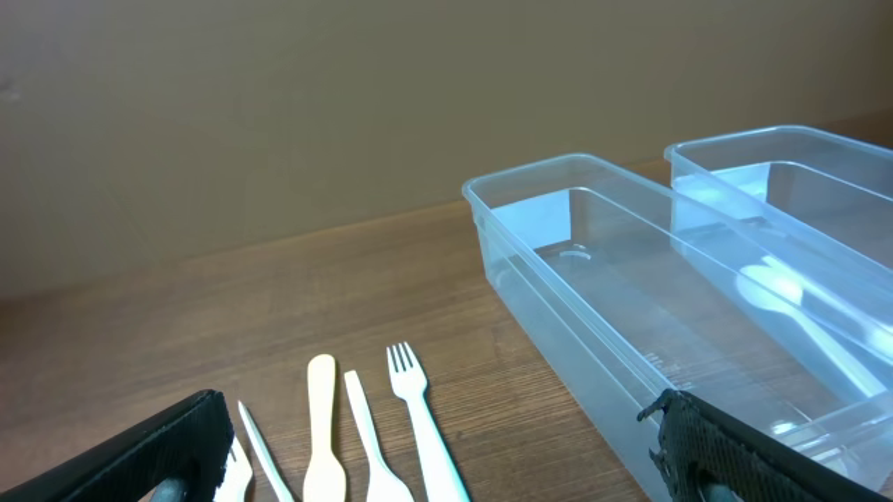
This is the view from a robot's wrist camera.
left/right shift for the container at pixel column 628, row 286: right: 16cm
the container at pixel column 628, row 286 z-depth: 41cm
lateral correction for the white plastic utensil at pixel column 324, row 478: left
axial distance tip to the white plastic utensil at pixel column 324, row 478: 12cm
gripper-frame offset to the white fork at pixel column 448, row 480: right: 0cm, down: 17cm, forward: 11cm
wrist cam up-down from the tool axis to the white plastic utensil at pixel column 324, row 478: down: 18cm
